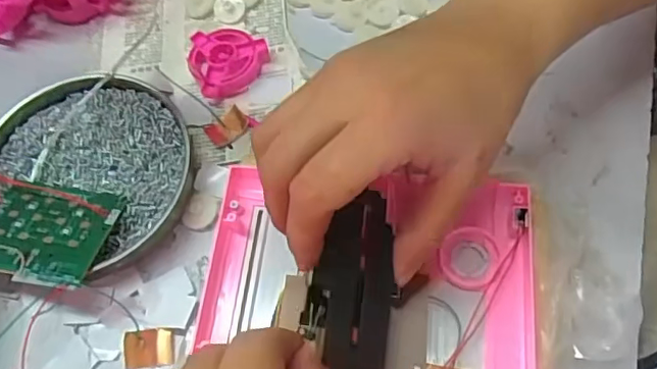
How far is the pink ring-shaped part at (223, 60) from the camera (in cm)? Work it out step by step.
Edges: (186, 60), (270, 60)
Real size ~ 5.7 cm
Size in pixels = 270 - 186 = 84 px
Focal length ~ 580 px
Distance from the camera = focal length * real size / size in pixels = 580 * 5.7 / 84 = 39.4 cm
